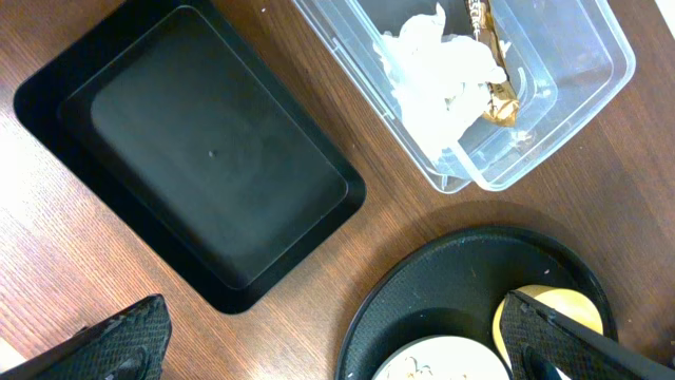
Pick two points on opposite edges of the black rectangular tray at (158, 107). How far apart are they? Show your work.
True size: about 28.2 cm
Edge pixels: (89, 33), (297, 264)
Apparent size = sqrt((297 - 89)^2 + (264 - 33)^2) = 311 px
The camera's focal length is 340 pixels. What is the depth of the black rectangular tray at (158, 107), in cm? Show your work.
Depth = focal length * true size / apparent size = 340 * 28.2 / 311 = 30.8 cm
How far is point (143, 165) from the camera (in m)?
0.335
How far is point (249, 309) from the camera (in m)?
0.365
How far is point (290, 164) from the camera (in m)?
0.360
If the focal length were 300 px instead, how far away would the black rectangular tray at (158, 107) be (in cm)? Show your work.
Depth = focal length * true size / apparent size = 300 * 28.2 / 311 = 27.2 cm
